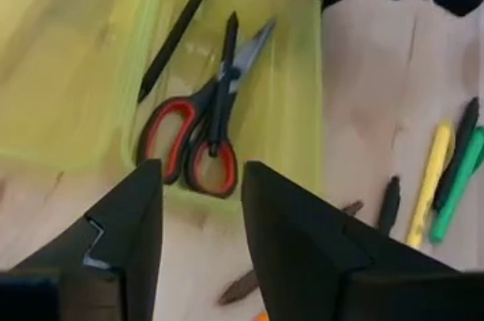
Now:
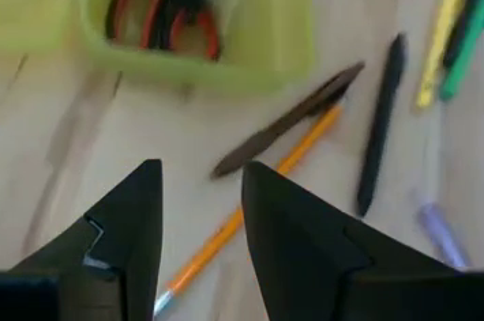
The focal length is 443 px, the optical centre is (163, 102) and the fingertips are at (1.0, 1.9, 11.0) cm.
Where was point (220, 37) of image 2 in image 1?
[236, 171]
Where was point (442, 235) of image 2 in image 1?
out of view
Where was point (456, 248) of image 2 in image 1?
out of view
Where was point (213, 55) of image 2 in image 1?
[229, 188]
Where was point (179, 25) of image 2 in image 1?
[201, 156]
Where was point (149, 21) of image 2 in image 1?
[175, 149]
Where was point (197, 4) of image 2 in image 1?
[218, 137]
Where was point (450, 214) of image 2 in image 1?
out of view
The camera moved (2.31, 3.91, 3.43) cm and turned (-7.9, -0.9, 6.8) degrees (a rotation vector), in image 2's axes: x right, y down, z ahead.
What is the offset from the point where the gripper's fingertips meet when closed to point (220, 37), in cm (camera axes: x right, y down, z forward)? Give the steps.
In image 1: (236, 171)
Lens distortion: small
With the camera's turn undone = (236, 171) rotated by (7.9, 0.9, -6.8) degrees = (246, 100)
Shift in y = 100 - 37 = 63 px
Pixels from centre = 100 - 102 = -2 px
Depth = (focal length · move down - pixels from centre · move ahead) / shift = (443 · 3.91 - (-2) · 3.43) / 63 = (1732.13 - (-6.86)) / 63 = 1738.99 / 63 = 27.6 cm
Right of the camera = (x - centre x) · depth / focal length = (220 - 163) · 27.6 / 443 = 3.6 cm
Down from the camera = (y - centre y) · depth / focal length = (37 - 102) · 27.6 / 443 = -4.0 cm
Offset = (right, down, depth) - fingertips = (3.6, -4.0, 27.6) - (1.0, 1.9, 11.0) = (2.6, -5.9, 16.6) cm
Between the fingers? no
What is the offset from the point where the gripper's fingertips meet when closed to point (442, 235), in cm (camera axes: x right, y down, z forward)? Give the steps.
In image 1: out of view, so can't triangulate
Depth ≈ 27.6 cm
Right of the camera ≈ 17.6 cm
Down from the camera ≈ 8.4 cm
Offset = (right, down, depth) - fingertips = (17.6, 8.4, 27.6) - (1.0, 1.9, 11.0) = (16.6, 6.5, 16.6) cm
Between the fingers? no
